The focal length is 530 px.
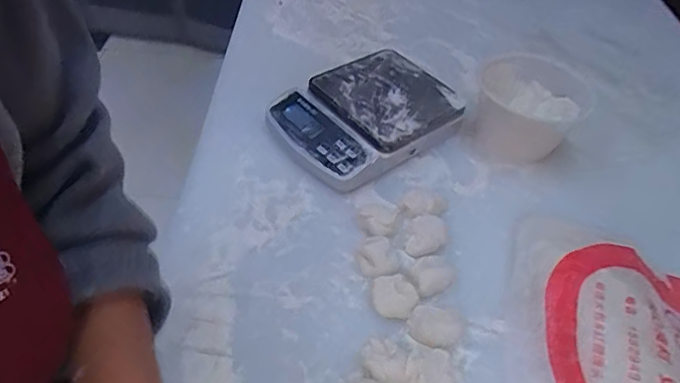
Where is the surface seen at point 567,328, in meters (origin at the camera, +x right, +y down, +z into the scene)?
(0.201, 0.121, 0.469)

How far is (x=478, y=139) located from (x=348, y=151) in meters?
0.201

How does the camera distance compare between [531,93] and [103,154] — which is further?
[531,93]

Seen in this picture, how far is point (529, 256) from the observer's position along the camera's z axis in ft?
1.724

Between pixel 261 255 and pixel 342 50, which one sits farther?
pixel 342 50

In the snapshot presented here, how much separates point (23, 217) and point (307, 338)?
0.289 meters

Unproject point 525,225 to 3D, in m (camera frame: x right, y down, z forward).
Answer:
(0.192, 0.036, 0.552)

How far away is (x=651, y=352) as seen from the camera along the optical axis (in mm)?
435

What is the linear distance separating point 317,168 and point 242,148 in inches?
3.75

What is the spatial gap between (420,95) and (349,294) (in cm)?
28.7

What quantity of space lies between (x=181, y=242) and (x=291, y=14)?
0.480 metres

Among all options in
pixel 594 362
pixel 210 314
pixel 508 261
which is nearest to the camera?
pixel 594 362

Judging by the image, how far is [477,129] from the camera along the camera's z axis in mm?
688

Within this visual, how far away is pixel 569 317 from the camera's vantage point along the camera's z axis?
1.552 ft

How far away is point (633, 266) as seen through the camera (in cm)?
49.6

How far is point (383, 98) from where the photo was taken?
2.141 ft

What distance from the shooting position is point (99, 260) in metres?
0.320

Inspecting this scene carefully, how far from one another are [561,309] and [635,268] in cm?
8.5

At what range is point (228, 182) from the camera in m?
0.596

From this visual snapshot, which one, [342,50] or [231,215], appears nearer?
[231,215]

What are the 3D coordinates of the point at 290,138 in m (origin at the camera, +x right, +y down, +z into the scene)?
(-0.058, -0.063, 0.625)

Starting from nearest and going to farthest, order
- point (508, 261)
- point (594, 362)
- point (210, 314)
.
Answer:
1. point (594, 362)
2. point (210, 314)
3. point (508, 261)

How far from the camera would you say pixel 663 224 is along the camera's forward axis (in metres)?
1.016
